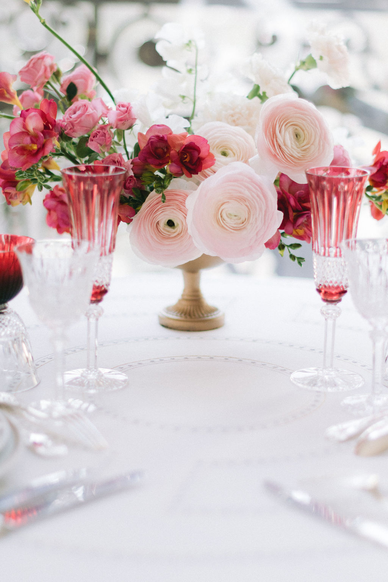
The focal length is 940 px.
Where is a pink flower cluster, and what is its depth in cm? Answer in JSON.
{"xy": [172, 152], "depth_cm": 97.2}
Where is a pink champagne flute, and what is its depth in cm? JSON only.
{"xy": [102, 235], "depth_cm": 92.7}
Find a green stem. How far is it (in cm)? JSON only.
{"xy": [71, 49], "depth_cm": 102.2}
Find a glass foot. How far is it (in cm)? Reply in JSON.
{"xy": [326, 379], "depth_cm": 95.5}
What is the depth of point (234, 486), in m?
0.766
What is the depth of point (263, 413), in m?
0.886
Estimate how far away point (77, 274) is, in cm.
82.5
